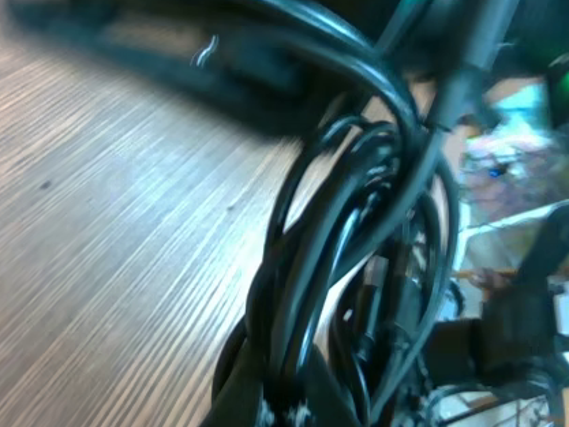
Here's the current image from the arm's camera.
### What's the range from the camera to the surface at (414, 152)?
~9.4 cm

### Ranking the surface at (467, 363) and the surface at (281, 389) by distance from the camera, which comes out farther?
the surface at (467, 363)

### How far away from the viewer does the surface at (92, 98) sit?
~31.2 cm

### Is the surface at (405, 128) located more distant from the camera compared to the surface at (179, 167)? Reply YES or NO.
NO

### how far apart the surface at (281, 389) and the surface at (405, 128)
~5.7 cm

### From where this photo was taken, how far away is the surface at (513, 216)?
~251.0 cm

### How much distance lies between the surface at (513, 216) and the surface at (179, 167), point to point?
~257.4 cm

